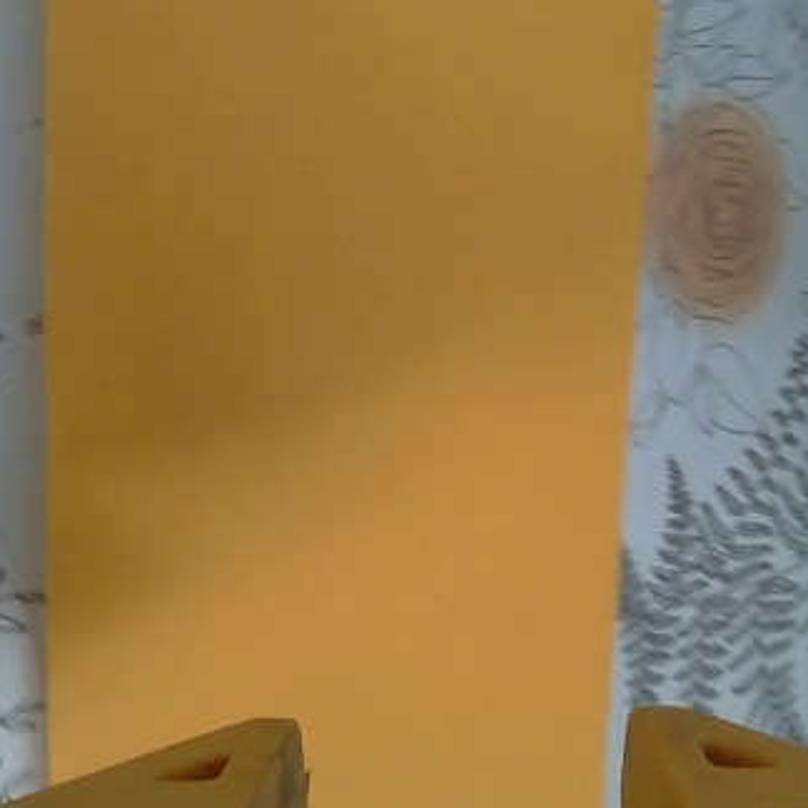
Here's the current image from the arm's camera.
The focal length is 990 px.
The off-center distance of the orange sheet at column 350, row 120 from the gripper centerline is 15 millimeters to the left.
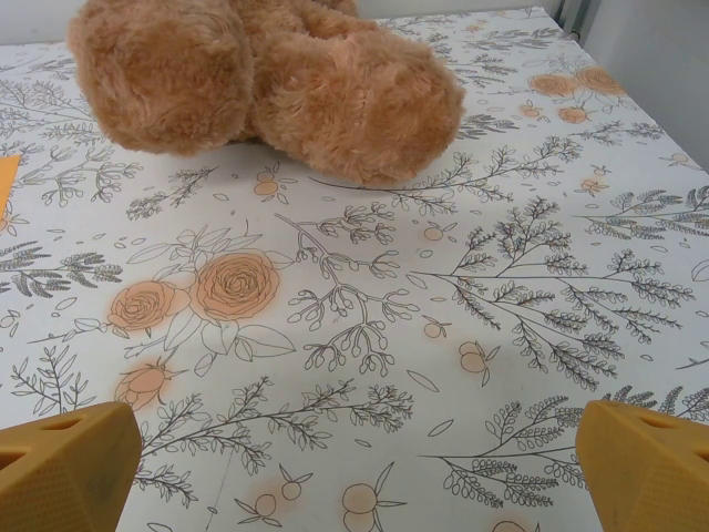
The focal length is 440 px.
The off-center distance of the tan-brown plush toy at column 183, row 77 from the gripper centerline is 56 millimeters to the left.
